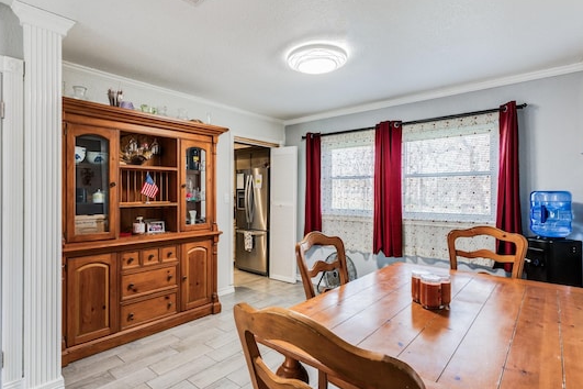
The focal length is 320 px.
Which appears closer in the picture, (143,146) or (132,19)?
(132,19)

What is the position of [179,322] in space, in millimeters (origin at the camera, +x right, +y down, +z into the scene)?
(-1144, 1296, 3175)

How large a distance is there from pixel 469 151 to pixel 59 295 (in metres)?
3.94

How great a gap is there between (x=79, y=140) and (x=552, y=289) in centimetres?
342

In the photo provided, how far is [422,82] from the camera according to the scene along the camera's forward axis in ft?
11.2

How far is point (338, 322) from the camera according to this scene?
4.40 ft

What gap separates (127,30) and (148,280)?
214 centimetres

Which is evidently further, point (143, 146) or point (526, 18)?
point (143, 146)

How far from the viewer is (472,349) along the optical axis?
3.71ft

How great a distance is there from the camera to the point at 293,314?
65 centimetres

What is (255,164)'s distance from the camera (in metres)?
5.40

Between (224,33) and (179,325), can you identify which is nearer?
(224,33)

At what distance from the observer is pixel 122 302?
9.04 feet

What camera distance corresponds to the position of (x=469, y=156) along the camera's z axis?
355cm

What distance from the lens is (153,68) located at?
292cm

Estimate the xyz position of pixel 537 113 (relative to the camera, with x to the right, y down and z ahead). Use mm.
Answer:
(2372, -784, 3209)

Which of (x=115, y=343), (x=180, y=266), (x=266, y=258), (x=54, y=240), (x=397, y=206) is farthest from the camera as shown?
(x=266, y=258)

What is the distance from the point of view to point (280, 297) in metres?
4.10

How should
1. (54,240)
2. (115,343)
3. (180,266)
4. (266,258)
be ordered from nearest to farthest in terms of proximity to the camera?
(54,240) → (115,343) → (180,266) → (266,258)

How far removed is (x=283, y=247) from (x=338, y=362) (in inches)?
171

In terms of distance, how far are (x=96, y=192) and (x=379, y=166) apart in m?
3.13

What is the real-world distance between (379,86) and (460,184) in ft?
4.57

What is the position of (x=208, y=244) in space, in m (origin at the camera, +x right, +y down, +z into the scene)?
(-0.94, 0.55, 3.49)
